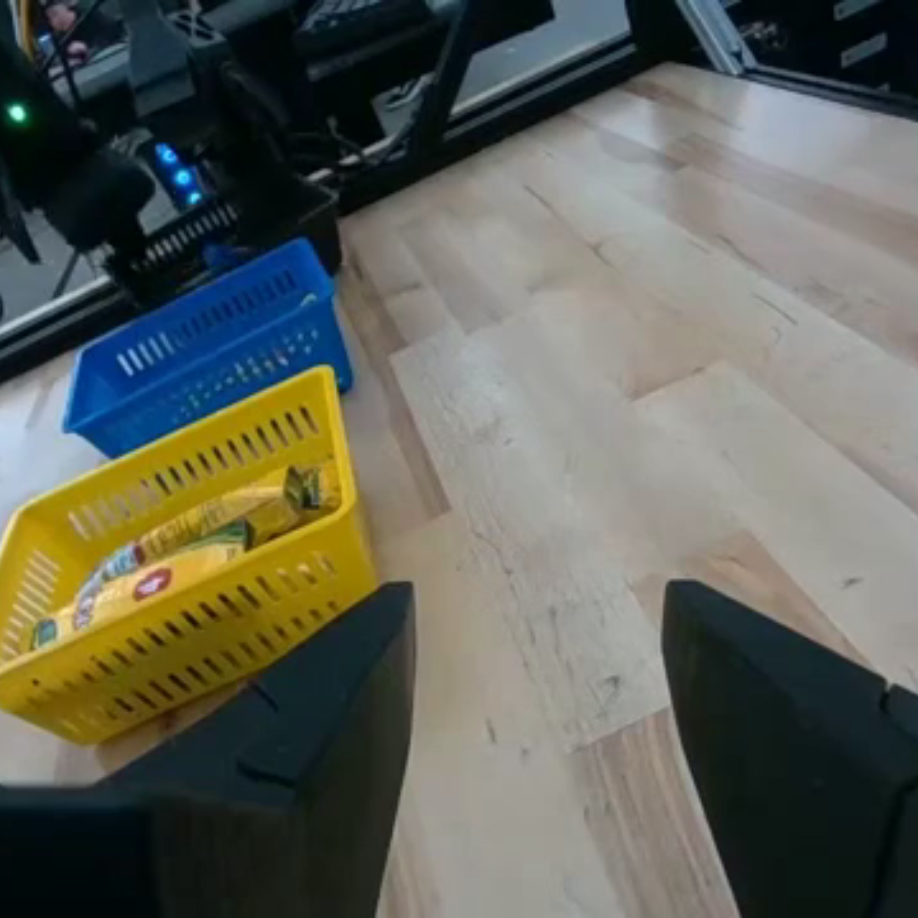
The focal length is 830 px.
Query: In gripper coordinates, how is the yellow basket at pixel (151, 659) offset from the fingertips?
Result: Left 12.1 cm, down 10.5 cm, forward 14.9 cm
